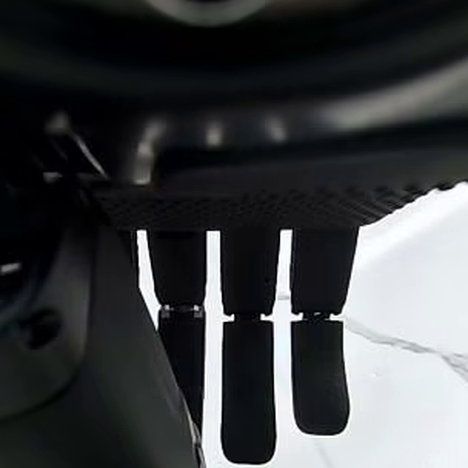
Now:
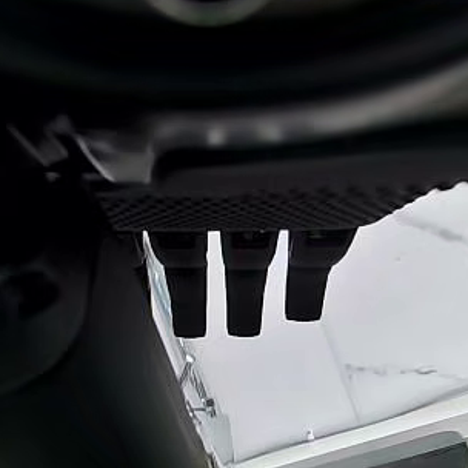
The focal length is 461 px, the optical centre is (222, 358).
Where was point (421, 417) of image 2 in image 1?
out of view
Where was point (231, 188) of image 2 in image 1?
on the gripper
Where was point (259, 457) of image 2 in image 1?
out of view
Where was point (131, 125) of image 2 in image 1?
on the gripper
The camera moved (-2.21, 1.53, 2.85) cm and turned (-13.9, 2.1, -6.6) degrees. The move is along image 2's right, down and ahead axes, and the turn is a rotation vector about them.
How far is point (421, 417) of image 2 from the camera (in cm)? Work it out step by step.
In image 1: out of view, so can't triangulate
Depth by eye ~ 42.2 cm
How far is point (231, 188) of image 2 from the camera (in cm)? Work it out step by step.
In image 1: it moves with the camera, so can't triangulate
Depth by eye ~ 6.3 cm
